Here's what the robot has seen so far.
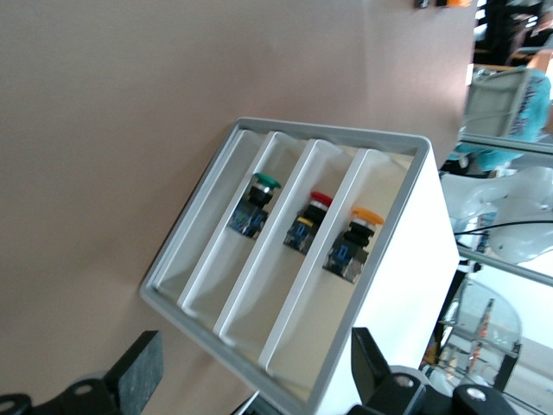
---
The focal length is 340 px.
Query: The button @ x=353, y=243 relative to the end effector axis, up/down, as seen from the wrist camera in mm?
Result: Up: 11 millimetres.
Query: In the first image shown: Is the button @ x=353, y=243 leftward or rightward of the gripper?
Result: Right.
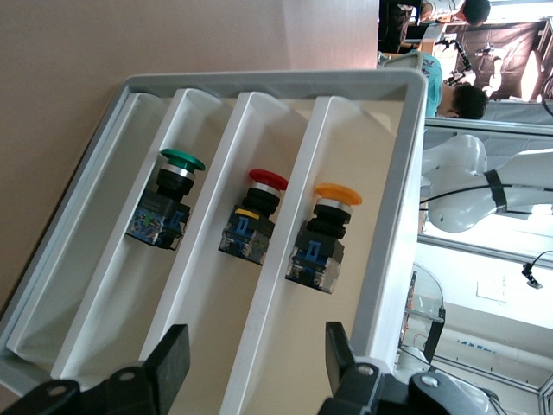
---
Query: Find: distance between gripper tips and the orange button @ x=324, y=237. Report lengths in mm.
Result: 97 millimetres.
